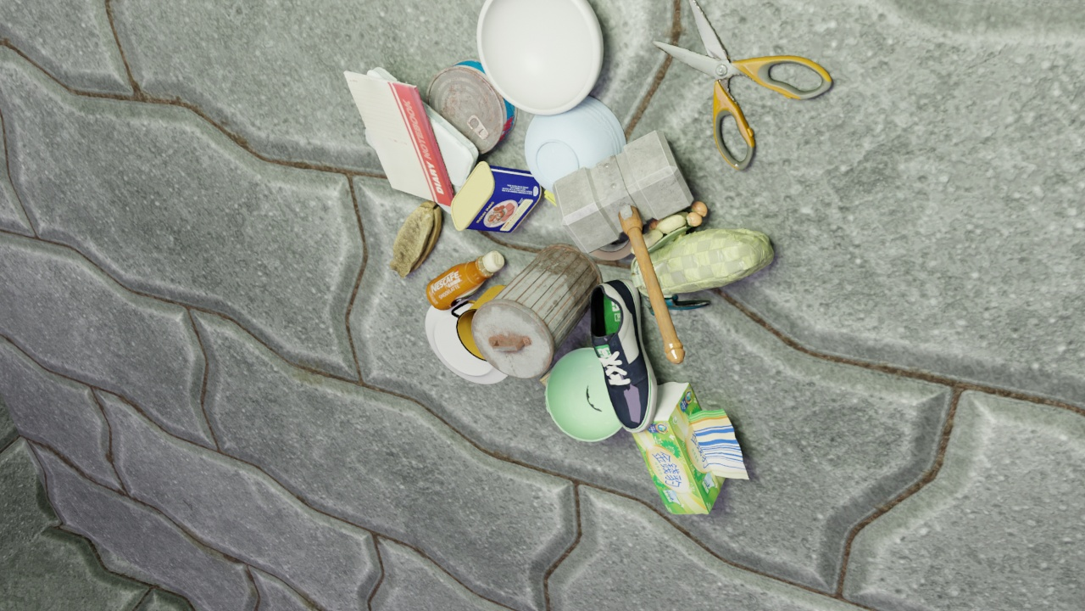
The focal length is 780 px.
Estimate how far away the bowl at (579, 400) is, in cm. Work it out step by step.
Endpoints: (568, 352), (599, 441)
Actual size ~ 15.5 cm
Apparent size = sqrt((599 - 568)**2 + (441 - 352)**2) = 94 px
Depth = focal length * actual size / apparent size = 780 * 15.5 / 94 = 128.6 cm
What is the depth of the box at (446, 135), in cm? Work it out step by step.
Endpoints: (377, 66), (465, 181)
Actual size ~ 22.1 cm
Apparent size = sqrt((465 - 377)**2 + (181 - 66)**2) = 145 px
Depth = focal length * actual size / apparent size = 780 * 22.1 / 145 = 118.9 cm
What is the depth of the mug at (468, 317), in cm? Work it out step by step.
Endpoints: (499, 285), (479, 359)
Actual size ~ 12.9 cm
Apparent size = sqrt((499 - 479)**2 + (359 - 285)**2) = 77 px
Depth = focal length * actual size / apparent size = 780 * 12.9 / 77 = 130.7 cm
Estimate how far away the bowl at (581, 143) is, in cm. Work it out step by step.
Endpoints: (526, 164), (615, 115)
Actual size ~ 14.1 cm
Apparent size = sqrt((615 - 526)**2 + (164 - 115)**2) = 102 px
Depth = focal length * actual size / apparent size = 780 * 14.1 / 102 = 107.8 cm
